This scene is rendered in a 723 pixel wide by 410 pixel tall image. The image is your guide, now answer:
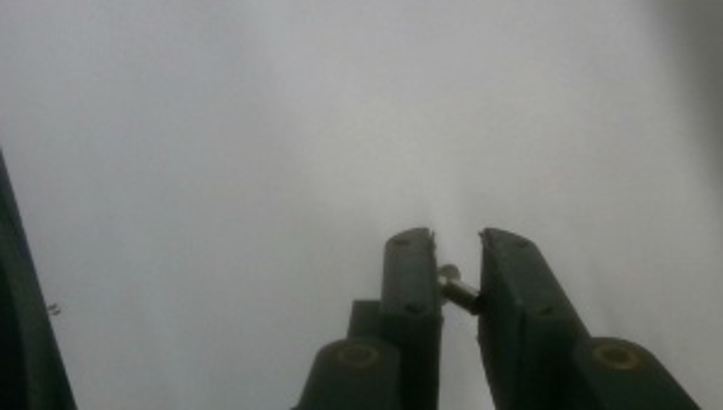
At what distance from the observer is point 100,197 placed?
0.14m

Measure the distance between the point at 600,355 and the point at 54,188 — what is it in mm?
135

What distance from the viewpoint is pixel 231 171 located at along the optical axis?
0.14 metres

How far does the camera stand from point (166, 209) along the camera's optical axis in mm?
138

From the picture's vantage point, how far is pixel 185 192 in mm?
138

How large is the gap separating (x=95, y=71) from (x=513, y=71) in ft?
0.35

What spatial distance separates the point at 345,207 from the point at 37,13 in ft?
0.31

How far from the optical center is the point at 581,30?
0.431 ft

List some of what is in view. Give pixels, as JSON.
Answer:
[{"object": "small screw", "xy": [452, 287]}]

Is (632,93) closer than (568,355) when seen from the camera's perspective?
No

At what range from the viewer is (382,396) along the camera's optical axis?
0.06 metres

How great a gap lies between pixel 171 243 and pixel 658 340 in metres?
0.12

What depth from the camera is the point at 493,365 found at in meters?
0.09

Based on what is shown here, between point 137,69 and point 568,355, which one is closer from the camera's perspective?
point 568,355

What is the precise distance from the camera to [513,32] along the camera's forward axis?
13.3cm

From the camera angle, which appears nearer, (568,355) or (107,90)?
(568,355)

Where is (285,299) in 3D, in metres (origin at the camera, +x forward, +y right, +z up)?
(0.133, -0.019, -0.024)

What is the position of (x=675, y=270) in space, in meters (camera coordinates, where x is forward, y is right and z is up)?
(0.125, 0.079, -0.016)
